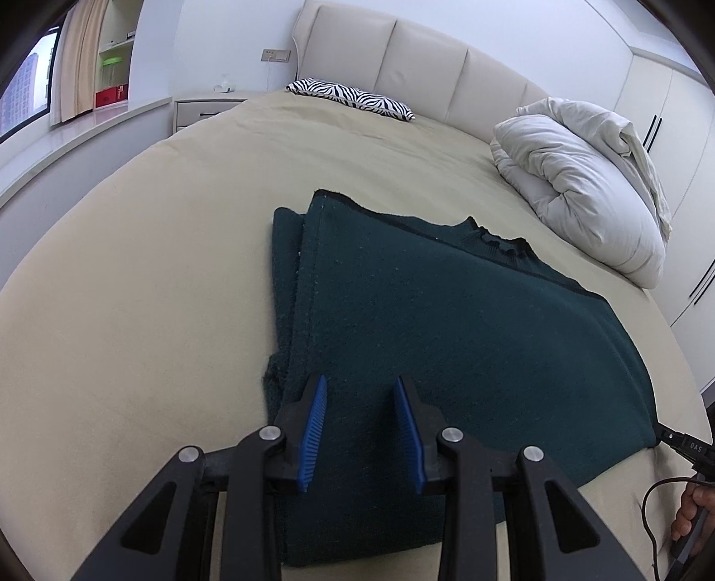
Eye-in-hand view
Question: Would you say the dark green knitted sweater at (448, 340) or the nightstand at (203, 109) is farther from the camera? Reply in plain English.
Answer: The nightstand, by depth.

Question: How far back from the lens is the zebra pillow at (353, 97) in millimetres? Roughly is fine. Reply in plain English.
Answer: Its depth is about 1008mm.

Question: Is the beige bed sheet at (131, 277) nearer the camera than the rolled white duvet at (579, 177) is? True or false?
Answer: true

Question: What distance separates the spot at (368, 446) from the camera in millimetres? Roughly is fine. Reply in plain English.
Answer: Somewhere near 105mm.

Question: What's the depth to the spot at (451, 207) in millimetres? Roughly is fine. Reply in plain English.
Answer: Around 364mm.

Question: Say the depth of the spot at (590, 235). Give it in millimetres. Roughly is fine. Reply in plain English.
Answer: Around 449mm.

